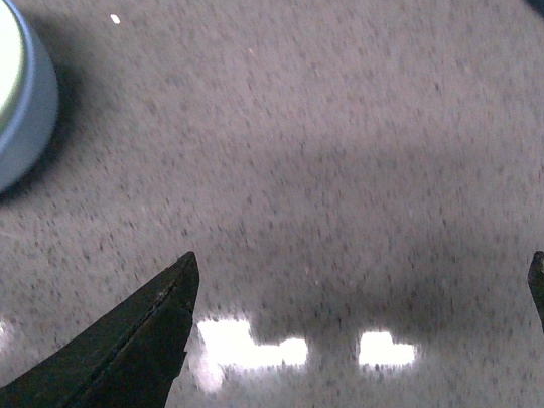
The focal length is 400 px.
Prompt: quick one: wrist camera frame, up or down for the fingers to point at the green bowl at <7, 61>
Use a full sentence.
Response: From the wrist cam's viewpoint, getting the tool on the green bowl at <7, 61> means going up.

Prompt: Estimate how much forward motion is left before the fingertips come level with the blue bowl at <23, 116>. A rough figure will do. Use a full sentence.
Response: Looking down the gripper's axis, the fingertips are behind the blue bowl at <23, 116> by 4 inches.

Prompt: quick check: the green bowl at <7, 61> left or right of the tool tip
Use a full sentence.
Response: To center on the green bowl at <7, 61>, the arm must translate left.

